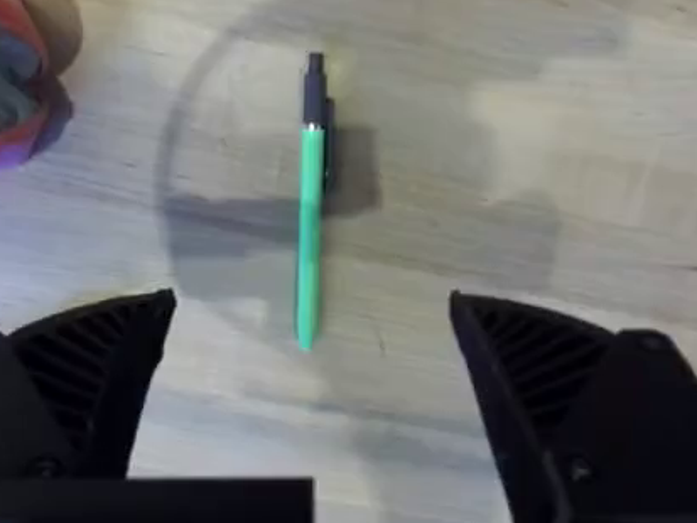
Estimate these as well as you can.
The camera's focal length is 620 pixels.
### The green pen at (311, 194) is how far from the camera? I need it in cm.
29.2

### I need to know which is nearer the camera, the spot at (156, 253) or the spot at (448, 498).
spot at (156, 253)

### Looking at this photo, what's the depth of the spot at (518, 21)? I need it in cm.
28.6

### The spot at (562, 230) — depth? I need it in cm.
31.9

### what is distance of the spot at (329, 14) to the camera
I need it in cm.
27.8

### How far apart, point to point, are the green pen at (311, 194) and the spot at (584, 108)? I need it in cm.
13.6

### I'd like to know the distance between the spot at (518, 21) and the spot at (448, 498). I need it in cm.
26.1

